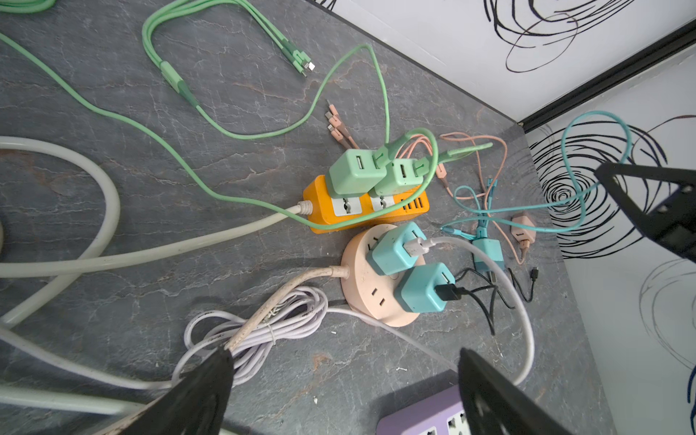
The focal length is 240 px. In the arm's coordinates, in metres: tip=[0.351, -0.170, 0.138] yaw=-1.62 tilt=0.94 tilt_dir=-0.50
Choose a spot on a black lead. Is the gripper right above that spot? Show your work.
Black lead: pixel (450, 292)
Going straight down, the gripper lands at: (267, 339)
Error right in the image ≈ 0.131 m
Error up in the image ≈ 0.031 m
Image right, in the arm's axes = (cos(yaw), sin(yaw)) = (cos(-1.62), sin(-1.62)) = (-0.049, -0.999)
Image up, in the arm's axes = (-sin(yaw), cos(yaw)) = (0.999, -0.049)
Move = error right × image right + error up × image up = 0.131 × (-0.049, -0.999) + 0.031 × (0.999, -0.049) = (0.025, -0.132) m
Goal = tip + move = (0.351, -0.170) + (0.025, -0.132) = (0.376, -0.302) m
Length of the move = √(0.025² + (-0.132)²) = 0.134 m
Lined up (within 0.02 m)? 0.134 ≥ 0.02, so no
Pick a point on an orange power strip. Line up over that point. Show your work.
Orange power strip: pixel (327, 210)
Going straight down, the gripper lands at: (267, 339)
Error right in the image ≈ 0.044 m
Error up in the image ≈ 0.103 m
Image right, in the arm's axes = (cos(yaw), sin(yaw)) = (cos(-1.62), sin(-1.62)) = (-0.049, -0.999)
Image up, in the arm's axes = (-sin(yaw), cos(yaw)) = (0.999, -0.049)
Move = error right × image right + error up × image up = 0.044 × (-0.049, -0.999) + 0.103 × (0.999, -0.049) = (0.101, -0.049) m
Goal = tip + move = (0.351, -0.170) + (0.101, -0.049) = (0.452, -0.219) m
Length of the move = √(0.101² + (-0.049)²) = 0.112 m
Lined up before the move (within 0.02 m)? 0.112 ≥ 0.02, so no
